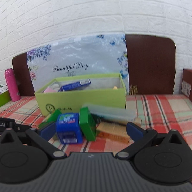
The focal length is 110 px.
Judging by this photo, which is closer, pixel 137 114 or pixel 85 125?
pixel 85 125

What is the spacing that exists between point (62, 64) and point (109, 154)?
0.453m

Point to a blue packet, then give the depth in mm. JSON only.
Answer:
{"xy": [75, 85], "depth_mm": 341}

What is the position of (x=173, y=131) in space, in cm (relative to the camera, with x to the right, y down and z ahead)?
(6.8, 3.1, 7.5)

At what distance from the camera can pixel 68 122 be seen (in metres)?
0.222

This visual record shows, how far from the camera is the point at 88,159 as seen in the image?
53 millimetres

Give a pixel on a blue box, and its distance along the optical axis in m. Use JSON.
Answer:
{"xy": [69, 127], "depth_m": 0.213}

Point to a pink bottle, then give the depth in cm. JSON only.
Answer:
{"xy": [12, 84], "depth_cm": 49.3}

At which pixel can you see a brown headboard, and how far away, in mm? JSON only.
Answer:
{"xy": [149, 63], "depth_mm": 377}

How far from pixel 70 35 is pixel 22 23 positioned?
339 millimetres

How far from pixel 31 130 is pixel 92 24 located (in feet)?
1.448

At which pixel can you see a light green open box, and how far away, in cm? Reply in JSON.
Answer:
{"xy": [81, 99], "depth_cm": 30.1}

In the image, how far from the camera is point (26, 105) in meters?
0.441

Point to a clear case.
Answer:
[112, 114]

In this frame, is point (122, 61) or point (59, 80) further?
point (59, 80)

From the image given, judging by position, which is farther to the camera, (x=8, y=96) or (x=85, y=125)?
(x=8, y=96)

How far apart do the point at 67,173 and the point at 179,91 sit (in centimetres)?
54.7

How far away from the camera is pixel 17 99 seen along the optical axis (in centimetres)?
52.9

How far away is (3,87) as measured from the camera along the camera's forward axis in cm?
53.7

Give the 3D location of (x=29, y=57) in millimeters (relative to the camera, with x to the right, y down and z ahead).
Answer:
(-344, -202, 465)

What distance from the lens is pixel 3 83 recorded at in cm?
61.6

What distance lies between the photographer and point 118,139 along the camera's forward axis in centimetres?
22.8

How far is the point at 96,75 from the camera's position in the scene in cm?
42.5
